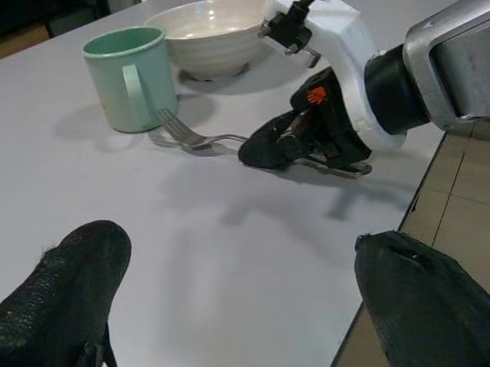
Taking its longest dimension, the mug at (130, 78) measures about 110 millimeters.
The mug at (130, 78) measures 73 millimeters across.
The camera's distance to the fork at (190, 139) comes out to 336 millimeters.
